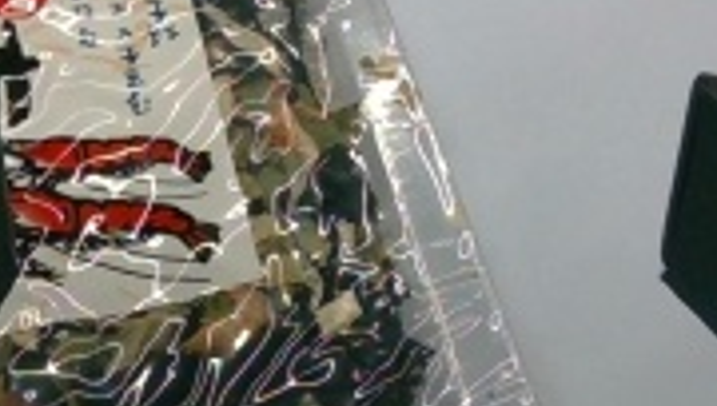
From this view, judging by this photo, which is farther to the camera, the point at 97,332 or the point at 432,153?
the point at 432,153

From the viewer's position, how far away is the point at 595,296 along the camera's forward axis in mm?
158

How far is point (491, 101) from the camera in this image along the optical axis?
0.583 feet

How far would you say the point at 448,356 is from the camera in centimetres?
14.0

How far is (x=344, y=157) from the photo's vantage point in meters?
0.16

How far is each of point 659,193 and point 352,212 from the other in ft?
0.20

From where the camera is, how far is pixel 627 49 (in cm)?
18.7

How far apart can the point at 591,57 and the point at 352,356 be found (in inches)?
3.47

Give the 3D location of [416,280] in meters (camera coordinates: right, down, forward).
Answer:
(0.009, 0.013, 0.146)

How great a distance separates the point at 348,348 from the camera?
5.44 inches

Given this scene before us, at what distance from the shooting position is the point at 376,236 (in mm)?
149

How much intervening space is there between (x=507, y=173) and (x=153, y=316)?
74 mm

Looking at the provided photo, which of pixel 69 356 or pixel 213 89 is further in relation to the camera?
pixel 213 89

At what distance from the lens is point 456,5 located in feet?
0.62

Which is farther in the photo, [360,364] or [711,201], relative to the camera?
[360,364]

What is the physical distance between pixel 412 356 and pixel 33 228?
65mm

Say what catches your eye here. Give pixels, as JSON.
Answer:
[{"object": "clear seaweed packet", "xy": [21, 185]}]

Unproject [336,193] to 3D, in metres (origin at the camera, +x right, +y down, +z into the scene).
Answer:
(-0.004, -0.002, 0.152)
